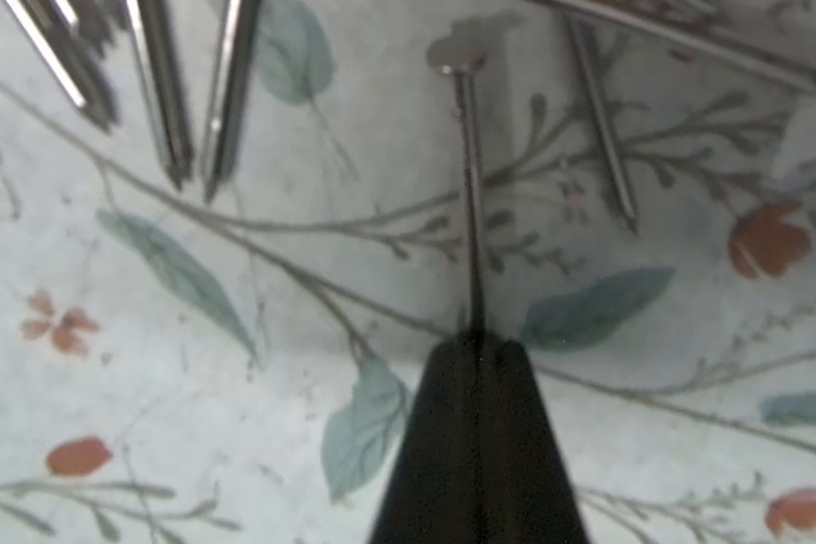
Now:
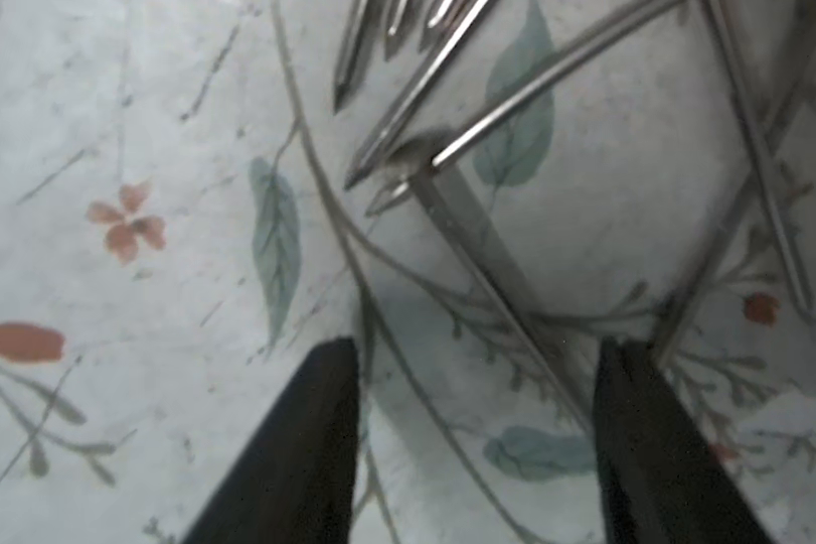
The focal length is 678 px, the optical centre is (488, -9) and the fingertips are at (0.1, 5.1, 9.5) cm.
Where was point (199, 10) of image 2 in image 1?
out of view
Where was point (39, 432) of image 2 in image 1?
[152, 517]
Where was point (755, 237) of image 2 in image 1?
out of view
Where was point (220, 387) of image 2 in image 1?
[248, 411]
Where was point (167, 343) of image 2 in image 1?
[175, 399]
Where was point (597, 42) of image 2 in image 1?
out of view
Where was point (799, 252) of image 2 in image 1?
out of view
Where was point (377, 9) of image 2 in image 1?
[52, 18]
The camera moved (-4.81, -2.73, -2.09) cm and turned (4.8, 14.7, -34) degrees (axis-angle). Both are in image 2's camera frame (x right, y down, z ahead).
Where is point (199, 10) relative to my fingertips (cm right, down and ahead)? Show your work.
Match in image 1: out of view, so can't triangulate
Depth by eye ≈ 8.5 cm
Right of the camera = (x - centre x) * depth / focal length = (199 - 488) * 8.5 / 678 = -3.6 cm
Down from the camera = (y - centre y) * depth / focal length = (10 - (-9)) * 8.5 / 678 = 0.2 cm
From the fingertips = (right, down, depth) - fingertips = (-3.6, 0.2, 8.5) - (0.1, 5.1, 9.5) = (-3.7, -4.9, -1.0) cm
Is that point where the fingertips would close? no
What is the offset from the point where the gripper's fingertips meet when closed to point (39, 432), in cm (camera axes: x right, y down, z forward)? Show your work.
Match in image 1: (152, 517)
Lens distortion: small
Corrected for the turn = (152, 517) rotated by (-4.8, -14.7, 34) degrees = (-499, 327)
Shift in x = -499 - 39 = -538 px
Pixels from centre = -499 - 488 = -987 px
Depth = (focal length * move right - pixels from centre * move ahead) / shift = (678 * (-4.81) - (-987) * (-2.09)) / (-538) = (-3261.18 - 2062.83) / (-538) = -5324.01 / (-538) = 9.9 cm
Right of the camera ≈ -6.5 cm
Down from the camera ≈ 6.0 cm
From the fingertips = (right, down, depth) - fingertips = (-6.5, 6.0, 9.9) - (0.1, 5.1, 9.5) = (-6.6, 0.9, 0.4) cm
Is that point where the fingertips would close? no
